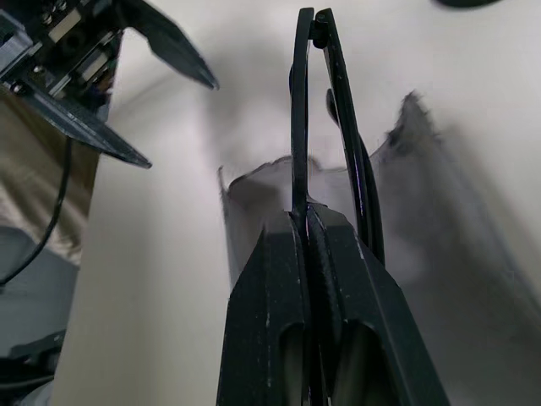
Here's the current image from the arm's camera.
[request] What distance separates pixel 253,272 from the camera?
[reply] 0.070 m
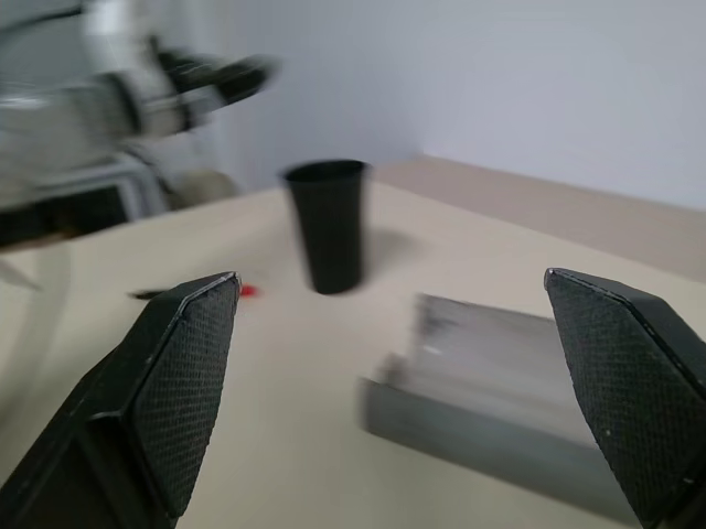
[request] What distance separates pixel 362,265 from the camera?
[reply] 0.435 m
